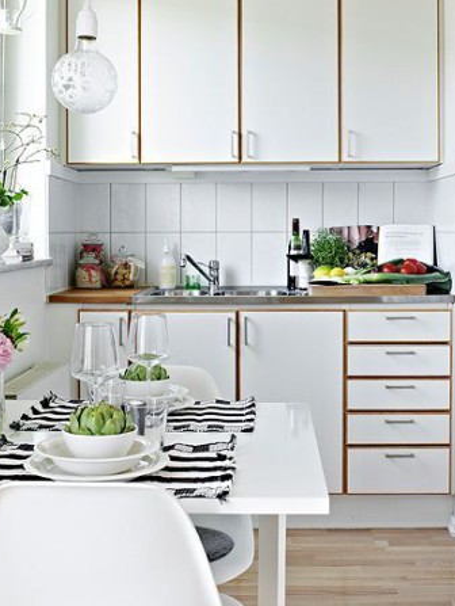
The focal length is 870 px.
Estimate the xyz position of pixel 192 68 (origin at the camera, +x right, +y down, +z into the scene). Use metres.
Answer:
(-0.15, -1.02, 3.76)

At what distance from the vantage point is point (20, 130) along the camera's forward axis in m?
3.59

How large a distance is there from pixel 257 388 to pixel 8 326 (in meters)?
1.90

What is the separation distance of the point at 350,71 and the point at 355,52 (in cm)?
9

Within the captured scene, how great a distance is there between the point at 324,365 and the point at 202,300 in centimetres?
57

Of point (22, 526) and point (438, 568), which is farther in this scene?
point (438, 568)

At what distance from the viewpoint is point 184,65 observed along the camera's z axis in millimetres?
3760

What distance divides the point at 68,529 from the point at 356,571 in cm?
205

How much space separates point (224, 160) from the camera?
378 cm

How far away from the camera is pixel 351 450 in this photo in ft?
11.9

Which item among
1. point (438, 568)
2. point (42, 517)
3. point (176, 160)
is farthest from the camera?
point (176, 160)

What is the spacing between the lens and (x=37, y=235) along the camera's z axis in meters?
3.62

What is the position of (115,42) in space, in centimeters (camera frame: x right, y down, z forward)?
(-49, -114, 378)

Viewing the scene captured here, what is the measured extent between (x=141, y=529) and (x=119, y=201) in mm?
2954

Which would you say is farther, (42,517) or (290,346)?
(290,346)

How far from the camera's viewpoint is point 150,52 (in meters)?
3.76

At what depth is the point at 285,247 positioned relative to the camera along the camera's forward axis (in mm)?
4170

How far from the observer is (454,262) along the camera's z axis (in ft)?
11.8

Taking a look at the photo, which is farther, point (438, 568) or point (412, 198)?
point (412, 198)

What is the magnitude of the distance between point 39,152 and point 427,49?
1.71m

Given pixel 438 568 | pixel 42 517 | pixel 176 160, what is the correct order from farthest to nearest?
pixel 176 160, pixel 438 568, pixel 42 517

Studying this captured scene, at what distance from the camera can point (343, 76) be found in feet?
12.2

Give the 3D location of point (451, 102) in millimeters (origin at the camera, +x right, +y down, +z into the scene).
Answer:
(942, -842, 3572)
